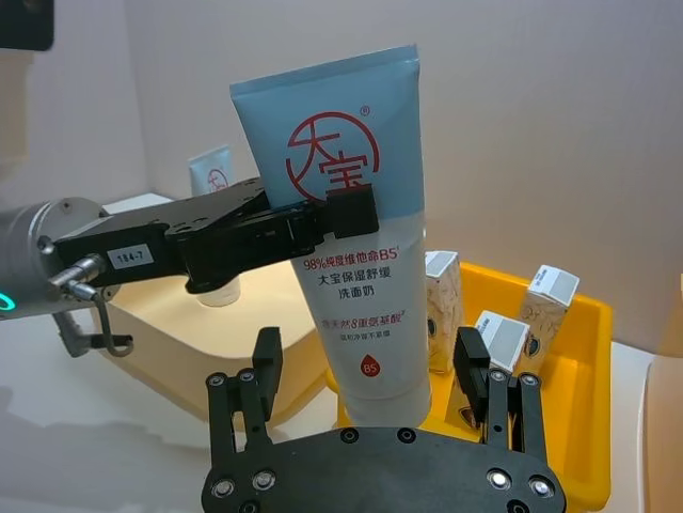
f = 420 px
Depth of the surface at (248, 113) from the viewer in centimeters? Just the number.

15.6

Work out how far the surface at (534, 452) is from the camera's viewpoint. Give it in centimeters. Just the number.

12.3

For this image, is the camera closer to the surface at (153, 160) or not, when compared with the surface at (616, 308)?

No.

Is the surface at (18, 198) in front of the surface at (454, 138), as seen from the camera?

No.

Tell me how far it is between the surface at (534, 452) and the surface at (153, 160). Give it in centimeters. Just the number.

87.2

